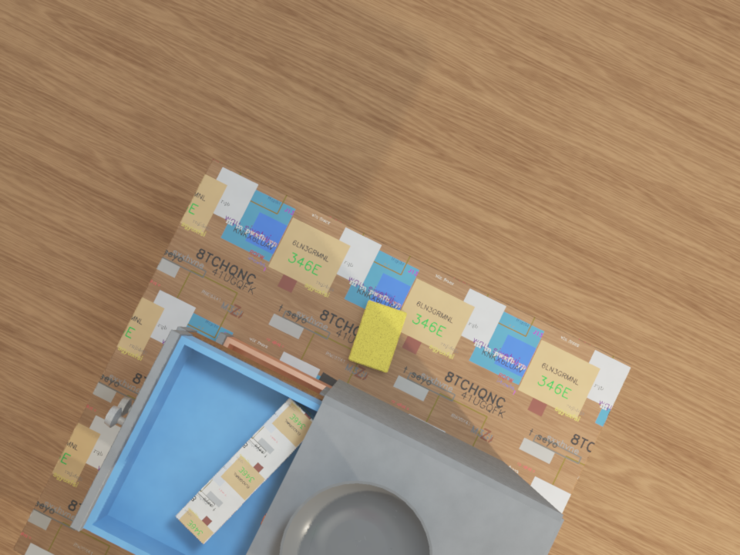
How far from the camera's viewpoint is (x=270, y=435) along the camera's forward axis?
1139mm

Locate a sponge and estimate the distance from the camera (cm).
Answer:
[378, 336], 154.8 cm

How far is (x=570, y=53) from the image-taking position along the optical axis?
231.6 cm

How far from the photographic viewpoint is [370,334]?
154.8cm

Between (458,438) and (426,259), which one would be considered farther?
(426,259)

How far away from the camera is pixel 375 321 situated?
1549 millimetres

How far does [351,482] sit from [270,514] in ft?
0.370

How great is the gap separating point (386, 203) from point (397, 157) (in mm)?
117

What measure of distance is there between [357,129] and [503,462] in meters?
1.044

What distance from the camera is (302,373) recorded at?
151.6 cm

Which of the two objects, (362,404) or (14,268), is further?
(14,268)

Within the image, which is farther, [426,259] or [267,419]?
[426,259]

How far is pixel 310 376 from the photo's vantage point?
1534 mm

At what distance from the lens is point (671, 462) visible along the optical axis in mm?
2245

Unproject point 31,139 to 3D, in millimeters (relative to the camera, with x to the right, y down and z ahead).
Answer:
(-841, -342, 2300)

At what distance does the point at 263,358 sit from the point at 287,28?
1119 millimetres

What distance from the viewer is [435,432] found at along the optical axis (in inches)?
56.80

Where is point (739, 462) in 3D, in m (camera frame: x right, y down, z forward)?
(0.897, 0.450, 2.245)
